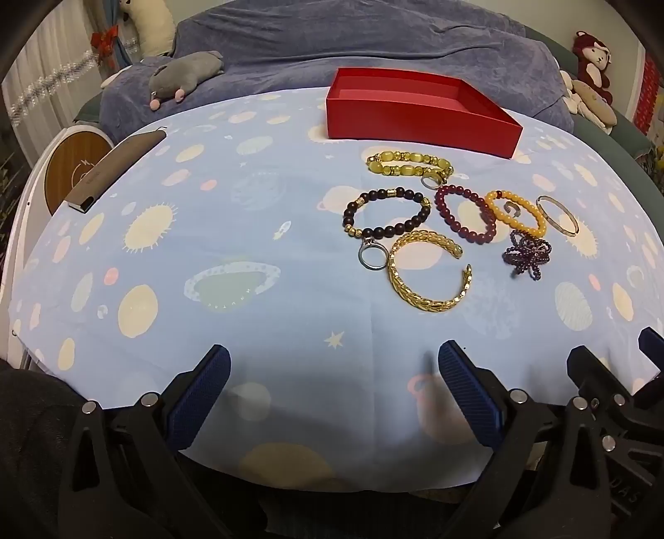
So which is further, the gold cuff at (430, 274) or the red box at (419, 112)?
Farther: the red box
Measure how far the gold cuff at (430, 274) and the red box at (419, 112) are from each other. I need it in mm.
190 millimetres or so.
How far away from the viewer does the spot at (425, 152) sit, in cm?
Around 24.7 centimetres.
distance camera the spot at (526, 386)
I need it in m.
The spot at (526, 386) sits about 0.108 metres away.
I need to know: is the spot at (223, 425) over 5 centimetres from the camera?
yes
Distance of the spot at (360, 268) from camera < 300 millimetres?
yes
